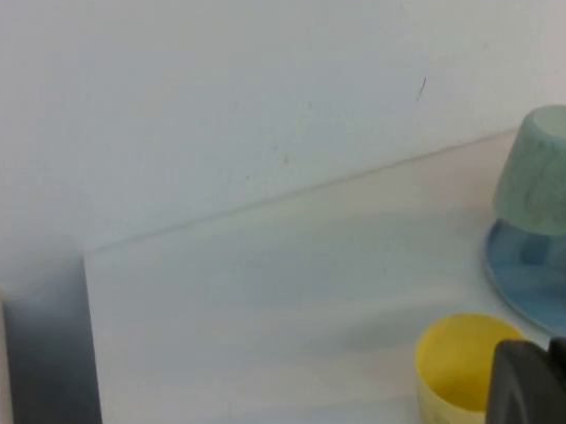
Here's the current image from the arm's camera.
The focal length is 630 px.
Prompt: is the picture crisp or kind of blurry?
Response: kind of blurry

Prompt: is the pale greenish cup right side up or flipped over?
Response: it looks flipped over, with its wider end facing down.

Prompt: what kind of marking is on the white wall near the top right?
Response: a small dark scratch-like mark

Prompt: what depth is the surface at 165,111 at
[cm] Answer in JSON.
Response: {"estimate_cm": 57.6}

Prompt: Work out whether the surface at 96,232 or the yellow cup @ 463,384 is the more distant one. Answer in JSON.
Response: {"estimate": "surface at 96,232"}

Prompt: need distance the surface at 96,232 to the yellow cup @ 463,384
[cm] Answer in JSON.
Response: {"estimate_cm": 38.2}

